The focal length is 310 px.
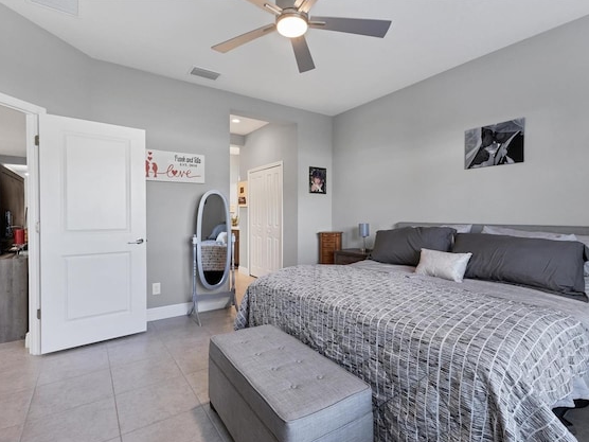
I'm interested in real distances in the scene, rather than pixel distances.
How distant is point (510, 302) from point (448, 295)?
0.30m

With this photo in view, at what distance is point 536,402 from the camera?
1.09 metres

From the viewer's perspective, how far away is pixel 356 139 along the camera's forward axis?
4.62 meters

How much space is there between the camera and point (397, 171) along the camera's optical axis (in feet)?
13.1

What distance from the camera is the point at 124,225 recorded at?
305 cm

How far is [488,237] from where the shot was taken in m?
2.60

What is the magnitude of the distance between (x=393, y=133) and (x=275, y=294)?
282cm

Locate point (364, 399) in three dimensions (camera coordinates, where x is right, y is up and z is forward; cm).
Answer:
(30, -75, 133)

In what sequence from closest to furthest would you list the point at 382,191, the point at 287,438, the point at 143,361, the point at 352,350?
the point at 287,438, the point at 352,350, the point at 143,361, the point at 382,191

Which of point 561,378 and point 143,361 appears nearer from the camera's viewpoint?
point 561,378

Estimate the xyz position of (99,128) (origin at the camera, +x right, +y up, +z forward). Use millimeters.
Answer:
(-1806, 851, 2908)

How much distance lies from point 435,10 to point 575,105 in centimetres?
137

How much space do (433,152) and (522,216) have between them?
3.77ft

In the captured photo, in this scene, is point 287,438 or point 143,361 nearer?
point 287,438

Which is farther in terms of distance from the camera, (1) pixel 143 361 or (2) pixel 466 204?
(2) pixel 466 204

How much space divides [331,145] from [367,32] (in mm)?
2916

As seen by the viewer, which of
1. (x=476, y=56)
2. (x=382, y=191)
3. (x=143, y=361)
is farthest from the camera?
(x=382, y=191)

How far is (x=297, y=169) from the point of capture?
188 inches

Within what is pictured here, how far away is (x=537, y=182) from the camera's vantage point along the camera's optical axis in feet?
9.06

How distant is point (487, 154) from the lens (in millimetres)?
3103

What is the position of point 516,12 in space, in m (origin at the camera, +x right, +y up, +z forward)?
(1.72, 1.61, 2.44)

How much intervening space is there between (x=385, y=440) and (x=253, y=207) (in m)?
5.00

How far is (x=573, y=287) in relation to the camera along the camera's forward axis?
2.01 metres
